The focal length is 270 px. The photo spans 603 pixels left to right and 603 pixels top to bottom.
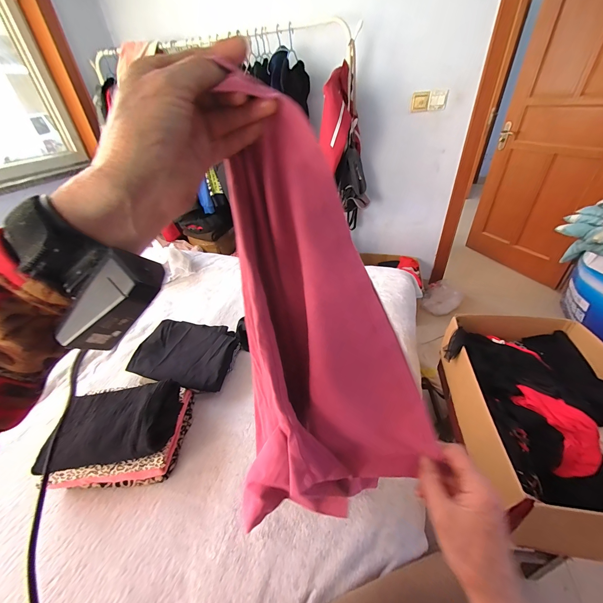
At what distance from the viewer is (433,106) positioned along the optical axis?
4.374 feet

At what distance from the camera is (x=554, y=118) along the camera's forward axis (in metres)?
1.546

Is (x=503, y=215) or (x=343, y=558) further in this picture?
(x=503, y=215)

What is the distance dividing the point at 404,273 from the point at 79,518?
115.3 centimetres

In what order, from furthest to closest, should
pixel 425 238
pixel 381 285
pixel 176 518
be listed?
pixel 425 238, pixel 381 285, pixel 176 518

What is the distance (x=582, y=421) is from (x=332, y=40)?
156.6 centimetres

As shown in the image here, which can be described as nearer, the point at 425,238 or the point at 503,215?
the point at 425,238

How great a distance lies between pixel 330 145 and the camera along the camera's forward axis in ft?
3.791

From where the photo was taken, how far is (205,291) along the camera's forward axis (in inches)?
42.25

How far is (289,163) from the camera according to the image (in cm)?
22.6

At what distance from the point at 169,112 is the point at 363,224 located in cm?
165.7

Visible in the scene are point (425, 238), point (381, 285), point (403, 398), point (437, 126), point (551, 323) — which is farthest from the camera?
point (425, 238)

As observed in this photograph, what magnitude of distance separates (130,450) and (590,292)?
1925mm

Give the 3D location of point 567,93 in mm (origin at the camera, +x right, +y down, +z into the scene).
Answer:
(1434, -1121, 1468)

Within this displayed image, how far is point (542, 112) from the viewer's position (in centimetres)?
158.1

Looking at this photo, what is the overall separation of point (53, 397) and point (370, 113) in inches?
68.02

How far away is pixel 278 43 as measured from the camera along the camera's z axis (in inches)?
45.91

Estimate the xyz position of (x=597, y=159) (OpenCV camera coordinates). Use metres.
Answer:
(1.564, -0.748, 1.439)

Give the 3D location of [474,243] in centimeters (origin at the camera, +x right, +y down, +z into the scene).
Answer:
(139.9, -46.5, 219.9)

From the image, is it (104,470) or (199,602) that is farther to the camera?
(104,470)

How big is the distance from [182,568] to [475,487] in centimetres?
51.6

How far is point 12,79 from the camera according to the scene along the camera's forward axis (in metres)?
1.184

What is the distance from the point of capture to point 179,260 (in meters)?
1.124
